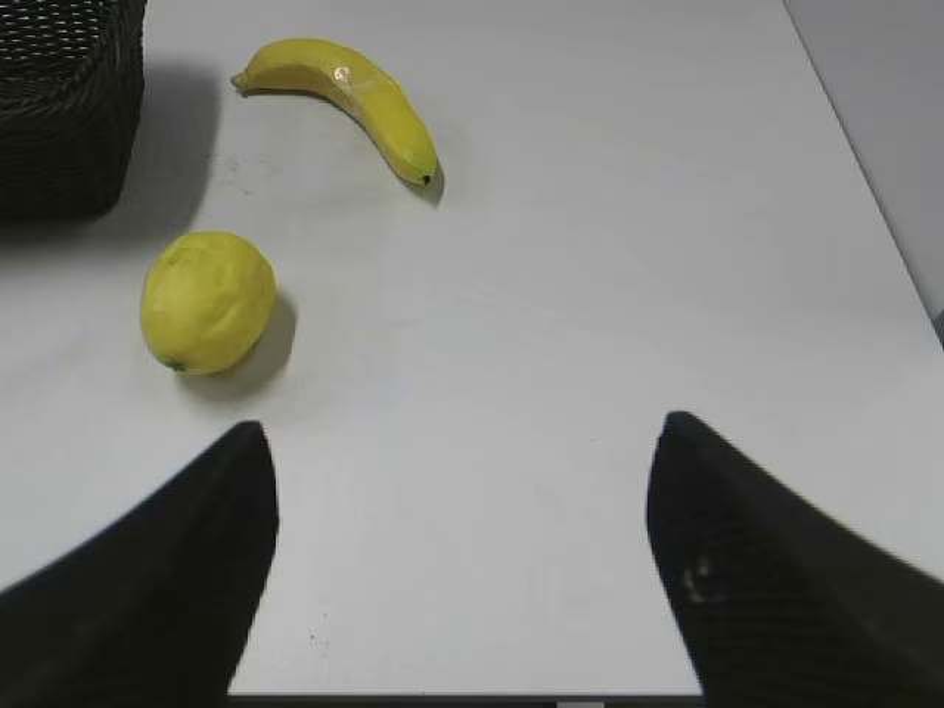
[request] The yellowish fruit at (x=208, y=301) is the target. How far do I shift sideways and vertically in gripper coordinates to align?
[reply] left: 0.131 m; down: 0.071 m
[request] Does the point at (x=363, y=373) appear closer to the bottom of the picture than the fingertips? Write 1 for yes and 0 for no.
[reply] 0
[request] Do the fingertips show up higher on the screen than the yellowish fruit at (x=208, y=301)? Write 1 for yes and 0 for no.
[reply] 0
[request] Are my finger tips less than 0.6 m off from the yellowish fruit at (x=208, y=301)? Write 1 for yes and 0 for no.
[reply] 1
